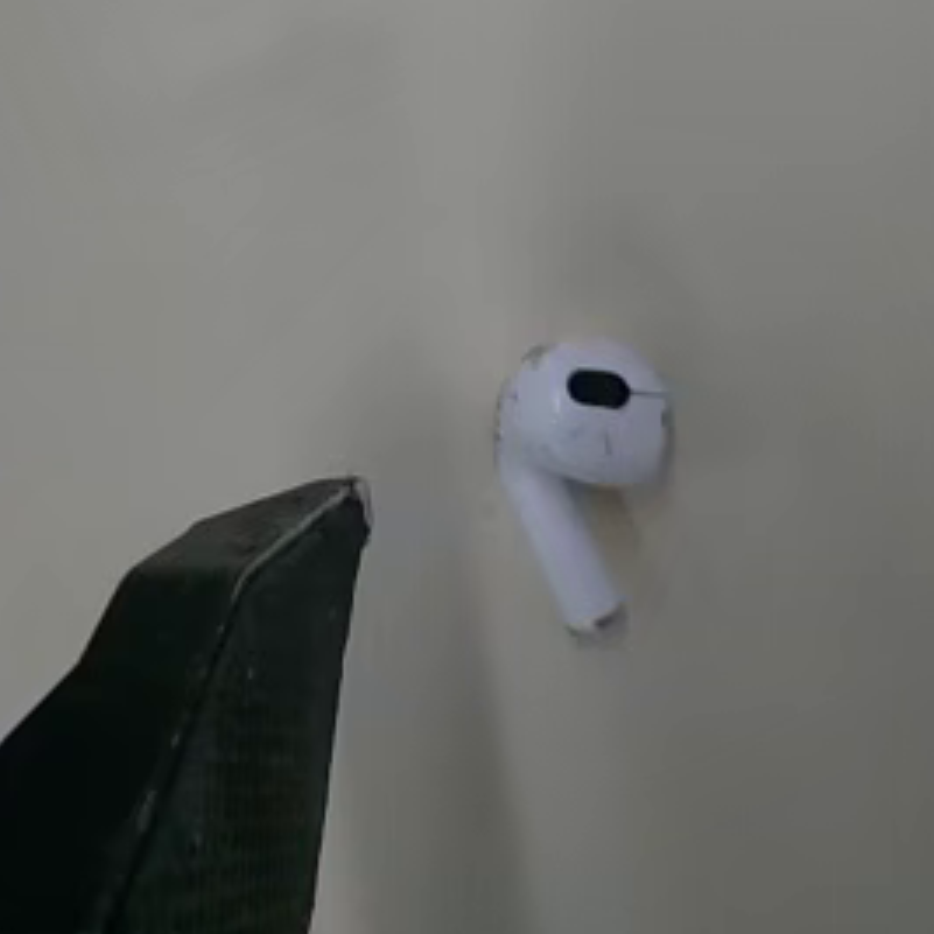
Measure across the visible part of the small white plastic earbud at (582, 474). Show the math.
Real size ≈ 3.1 cm
Opposite edges: (582, 341), (582, 634)
Size in pixels = 634 − 341 = 293 px
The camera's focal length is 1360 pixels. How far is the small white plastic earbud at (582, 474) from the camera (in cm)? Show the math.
Depth = focal length × real size / size in pixels = 1360 × 3.1 / 293 = 14.4 cm
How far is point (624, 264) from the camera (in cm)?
13.9
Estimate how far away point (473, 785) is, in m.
0.145
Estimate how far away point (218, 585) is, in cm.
7.6
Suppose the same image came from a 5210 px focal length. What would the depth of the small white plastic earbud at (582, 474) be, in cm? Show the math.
Depth = focal length × real size / size in pixels = 5210 × 3.1 / 293 = 55.1 cm
